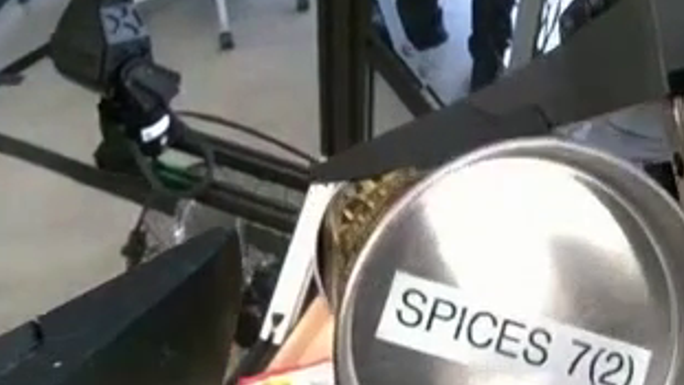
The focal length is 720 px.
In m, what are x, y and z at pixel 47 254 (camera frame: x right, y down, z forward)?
(-0.703, 0.144, 1.843)

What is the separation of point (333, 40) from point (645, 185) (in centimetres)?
43.8

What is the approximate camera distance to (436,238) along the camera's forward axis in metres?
0.089

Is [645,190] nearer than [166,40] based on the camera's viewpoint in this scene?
Yes

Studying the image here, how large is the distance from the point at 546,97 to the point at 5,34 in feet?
9.419

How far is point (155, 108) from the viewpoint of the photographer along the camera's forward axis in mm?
693

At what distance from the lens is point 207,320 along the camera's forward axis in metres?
0.097

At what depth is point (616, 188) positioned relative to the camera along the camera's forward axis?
0.087 metres

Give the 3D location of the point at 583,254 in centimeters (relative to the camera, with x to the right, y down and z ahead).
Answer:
(3.1, 0.8, 8.8)

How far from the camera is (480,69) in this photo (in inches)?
84.24

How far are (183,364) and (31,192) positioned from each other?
209.3 centimetres

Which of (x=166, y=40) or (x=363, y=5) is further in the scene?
(x=166, y=40)

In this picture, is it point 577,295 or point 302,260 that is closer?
point 577,295

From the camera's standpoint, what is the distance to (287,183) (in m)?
0.714

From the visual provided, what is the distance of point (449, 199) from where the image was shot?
3.50 inches

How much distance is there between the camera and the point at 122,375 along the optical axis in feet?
0.253

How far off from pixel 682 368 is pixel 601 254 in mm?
18

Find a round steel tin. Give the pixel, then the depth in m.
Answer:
(524,335), 0.089 m
